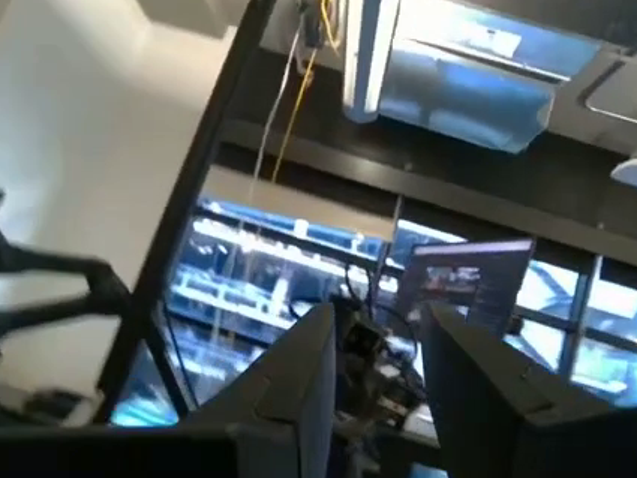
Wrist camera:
### From where the camera stands, is the spot at 210,21 or the spot at 438,66 closer?
the spot at 438,66

### What distance separates the spot at 334,218 from the camera? No need to be exact.
~11 ft

### What is the depth value of the spot at 26,134? No need to be exact.
~7 ft

### Based on this photo, what's the distance between the spot at 26,134 and the spot at 210,21? No need to be exact.
~3 ft

### From where this photo was taken, how far away is the spot at 553,288? No need to be exact.
~11 ft

